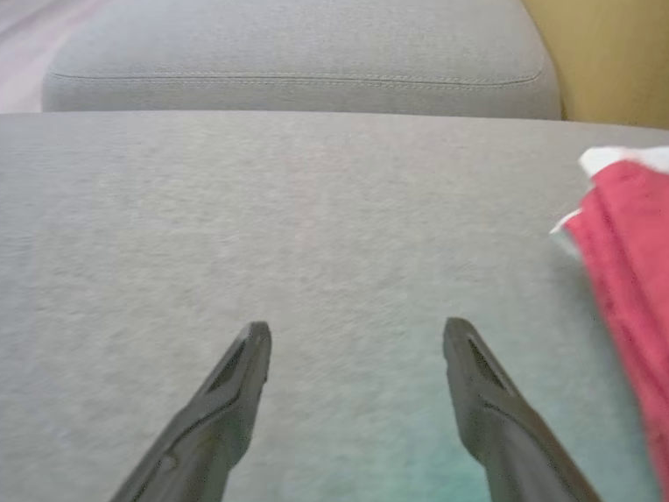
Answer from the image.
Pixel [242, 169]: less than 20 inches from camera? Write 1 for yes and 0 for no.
1

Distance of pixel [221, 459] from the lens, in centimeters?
~7.7 centimeters

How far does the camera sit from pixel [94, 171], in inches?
~9.7 inches

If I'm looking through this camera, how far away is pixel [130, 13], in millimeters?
~532 millimeters

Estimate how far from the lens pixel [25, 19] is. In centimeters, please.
~173.2 centimeters

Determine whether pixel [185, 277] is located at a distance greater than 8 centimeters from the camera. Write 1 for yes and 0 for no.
1

